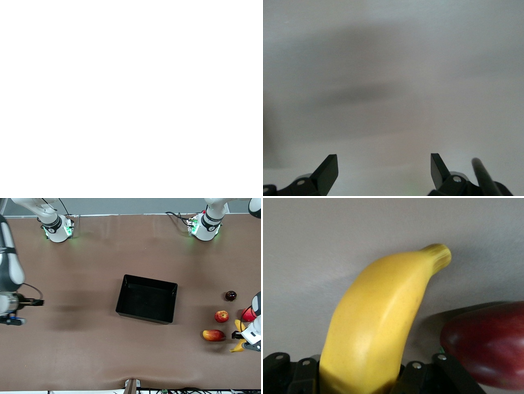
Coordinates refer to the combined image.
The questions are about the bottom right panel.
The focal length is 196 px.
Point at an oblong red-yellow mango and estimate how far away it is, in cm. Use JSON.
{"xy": [491, 342], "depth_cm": 14.4}
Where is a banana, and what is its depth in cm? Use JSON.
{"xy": [379, 317], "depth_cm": 9.9}
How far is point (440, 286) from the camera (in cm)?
19.5
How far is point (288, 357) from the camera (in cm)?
11.5
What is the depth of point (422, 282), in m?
0.12
